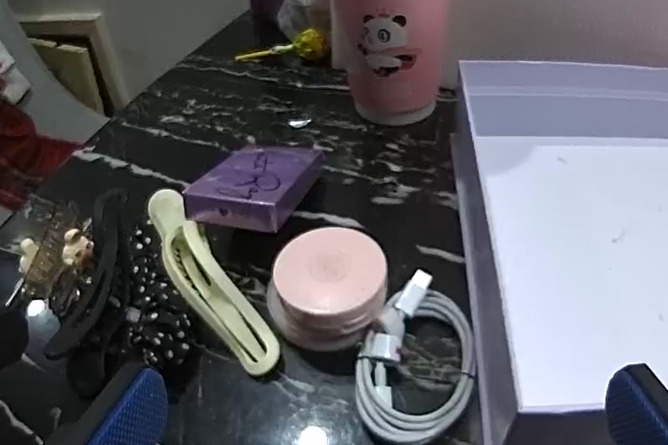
The jar is approximately 5.2 cm in width.
From where the picture was taken, the open lilac gift box is about 27.4 cm away.
The jar lies at roughly 22.5 cm from the camera.
